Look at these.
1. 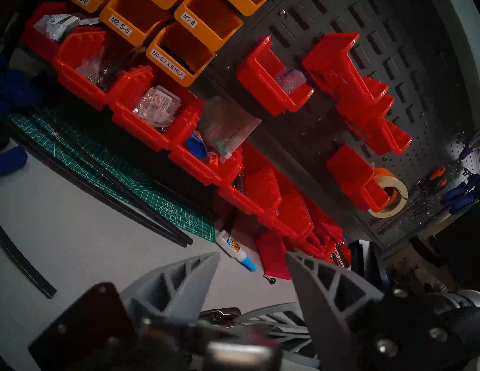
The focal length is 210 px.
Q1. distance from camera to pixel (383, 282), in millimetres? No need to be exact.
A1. 131 millimeters

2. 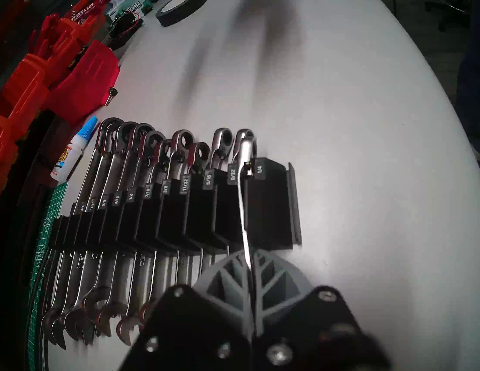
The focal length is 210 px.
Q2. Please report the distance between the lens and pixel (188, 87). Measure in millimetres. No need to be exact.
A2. 250 millimeters

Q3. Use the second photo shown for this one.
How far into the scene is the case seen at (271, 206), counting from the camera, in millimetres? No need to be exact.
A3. 122 millimeters

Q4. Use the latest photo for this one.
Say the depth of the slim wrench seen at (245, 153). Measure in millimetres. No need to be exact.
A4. 145 millimeters

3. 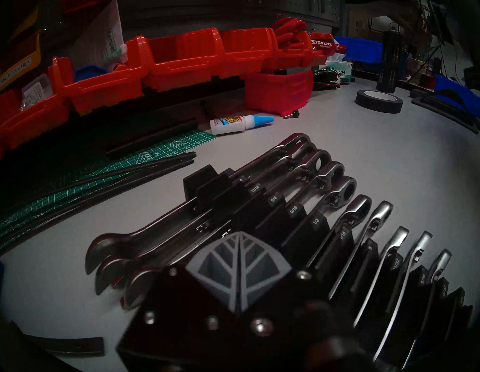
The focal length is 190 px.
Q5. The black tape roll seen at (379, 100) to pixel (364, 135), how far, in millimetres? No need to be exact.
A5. 175 millimeters

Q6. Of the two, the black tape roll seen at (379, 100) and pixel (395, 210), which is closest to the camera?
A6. pixel (395, 210)

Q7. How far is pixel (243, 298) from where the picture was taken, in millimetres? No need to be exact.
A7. 63 millimeters

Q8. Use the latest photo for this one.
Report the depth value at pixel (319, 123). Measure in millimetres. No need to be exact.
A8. 321 millimeters

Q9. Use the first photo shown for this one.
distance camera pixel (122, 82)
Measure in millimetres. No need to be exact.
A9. 265 millimeters

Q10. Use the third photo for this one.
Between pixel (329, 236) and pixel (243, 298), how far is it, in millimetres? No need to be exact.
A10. 81 millimeters

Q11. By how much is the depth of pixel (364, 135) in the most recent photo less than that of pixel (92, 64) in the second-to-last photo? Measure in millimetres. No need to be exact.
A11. 45 millimeters

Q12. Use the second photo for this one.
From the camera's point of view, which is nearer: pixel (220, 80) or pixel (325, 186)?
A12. pixel (325, 186)

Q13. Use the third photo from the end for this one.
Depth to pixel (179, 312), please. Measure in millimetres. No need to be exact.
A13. 78 millimeters

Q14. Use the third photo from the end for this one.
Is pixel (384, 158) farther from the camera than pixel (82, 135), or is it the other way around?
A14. pixel (384, 158)

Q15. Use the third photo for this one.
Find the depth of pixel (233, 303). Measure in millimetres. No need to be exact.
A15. 62 millimeters

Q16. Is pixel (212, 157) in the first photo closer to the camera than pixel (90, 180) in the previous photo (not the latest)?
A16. nope

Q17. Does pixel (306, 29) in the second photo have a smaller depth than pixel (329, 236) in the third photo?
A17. nope

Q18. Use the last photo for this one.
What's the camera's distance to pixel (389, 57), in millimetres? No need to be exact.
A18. 463 millimeters

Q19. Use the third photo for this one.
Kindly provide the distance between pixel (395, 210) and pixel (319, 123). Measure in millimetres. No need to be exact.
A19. 213 millimeters

